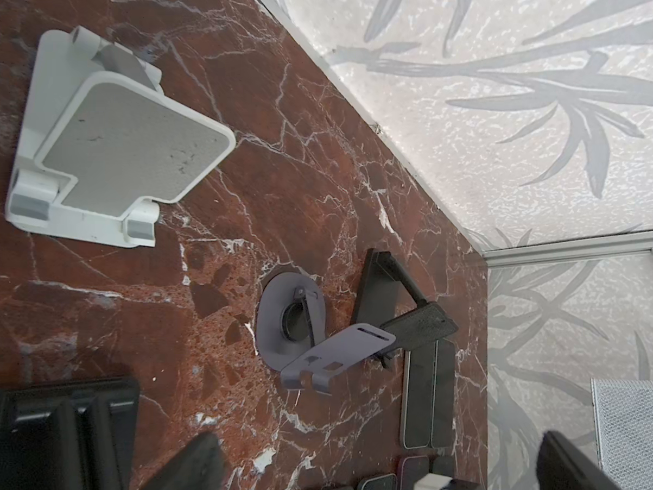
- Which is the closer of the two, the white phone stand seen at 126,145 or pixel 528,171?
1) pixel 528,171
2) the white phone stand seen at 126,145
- 2) the white phone stand seen at 126,145
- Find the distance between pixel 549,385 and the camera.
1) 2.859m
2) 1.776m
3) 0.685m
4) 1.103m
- 3) 0.685m
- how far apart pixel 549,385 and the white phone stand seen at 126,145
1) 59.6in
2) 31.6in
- 2) 31.6in
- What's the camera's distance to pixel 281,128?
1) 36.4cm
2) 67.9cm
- 1) 36.4cm
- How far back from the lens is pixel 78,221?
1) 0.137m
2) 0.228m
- 2) 0.228m
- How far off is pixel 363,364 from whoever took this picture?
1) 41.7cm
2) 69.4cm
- 1) 41.7cm
